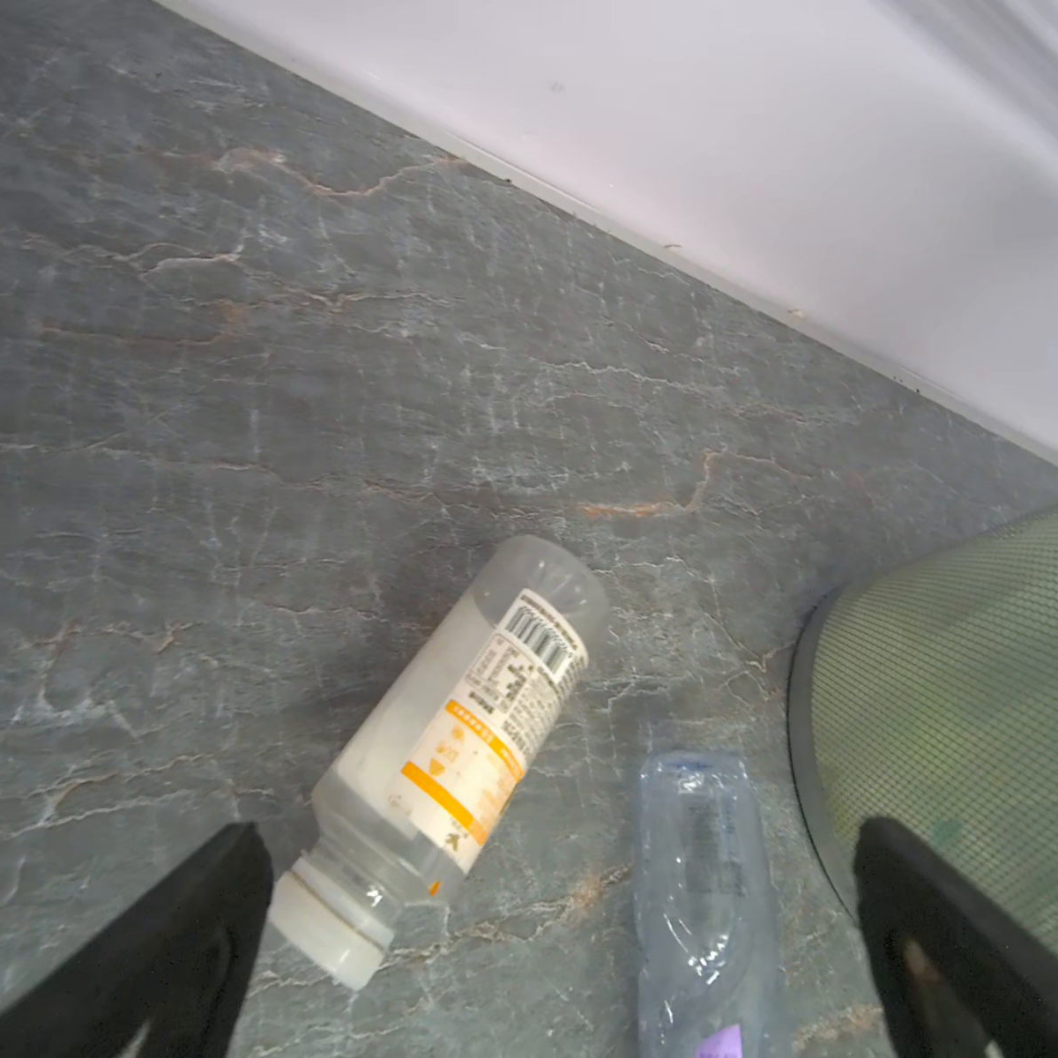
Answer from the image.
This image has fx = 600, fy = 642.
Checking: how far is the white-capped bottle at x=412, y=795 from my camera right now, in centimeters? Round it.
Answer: 19 centimeters
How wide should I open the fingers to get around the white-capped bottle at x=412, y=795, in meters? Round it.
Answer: 0.05 meters
